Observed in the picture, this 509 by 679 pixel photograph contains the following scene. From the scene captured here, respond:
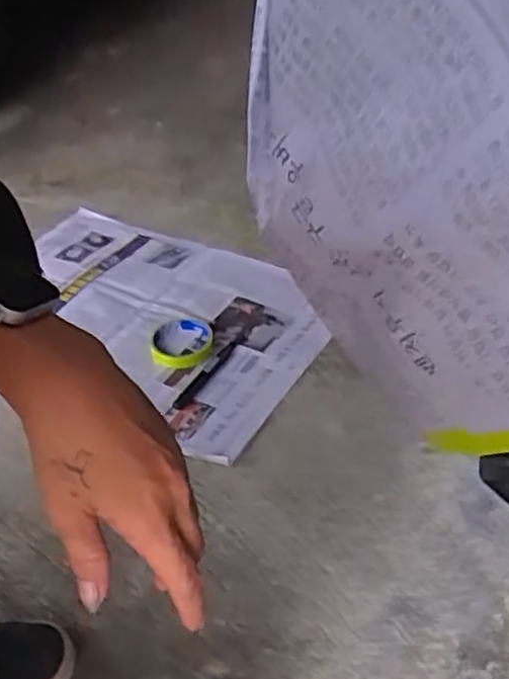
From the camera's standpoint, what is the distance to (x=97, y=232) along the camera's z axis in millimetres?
1190

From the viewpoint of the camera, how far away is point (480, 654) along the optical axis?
2.139ft

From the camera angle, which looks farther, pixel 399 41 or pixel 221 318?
pixel 221 318

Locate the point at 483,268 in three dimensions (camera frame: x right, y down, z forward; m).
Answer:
(0.063, -0.019, 0.210)

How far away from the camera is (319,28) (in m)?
0.221

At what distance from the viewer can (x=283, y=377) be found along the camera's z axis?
933mm

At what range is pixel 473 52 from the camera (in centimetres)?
19.3

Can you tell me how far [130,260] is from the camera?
112.1cm

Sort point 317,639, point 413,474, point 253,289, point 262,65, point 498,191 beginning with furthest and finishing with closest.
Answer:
point 253,289 > point 413,474 > point 317,639 > point 262,65 > point 498,191

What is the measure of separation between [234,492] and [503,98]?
0.663 meters

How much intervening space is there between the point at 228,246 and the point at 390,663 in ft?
2.292

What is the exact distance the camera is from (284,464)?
83.0 centimetres

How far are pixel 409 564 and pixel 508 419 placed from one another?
1.768ft

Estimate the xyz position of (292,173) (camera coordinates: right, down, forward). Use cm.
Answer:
(1.3, -5.6, 25.6)

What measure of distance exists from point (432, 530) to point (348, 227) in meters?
0.592

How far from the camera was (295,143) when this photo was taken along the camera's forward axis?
0.248m

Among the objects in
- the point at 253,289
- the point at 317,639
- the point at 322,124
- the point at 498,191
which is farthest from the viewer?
the point at 253,289

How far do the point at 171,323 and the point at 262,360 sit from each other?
0.483ft

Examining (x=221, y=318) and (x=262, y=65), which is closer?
(x=262, y=65)

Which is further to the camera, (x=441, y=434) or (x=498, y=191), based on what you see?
(x=441, y=434)

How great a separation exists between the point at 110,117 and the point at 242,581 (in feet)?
3.594

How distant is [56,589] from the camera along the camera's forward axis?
27.77 inches

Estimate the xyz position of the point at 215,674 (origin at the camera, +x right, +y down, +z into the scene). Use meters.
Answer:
(-0.035, 0.306, 0.631)
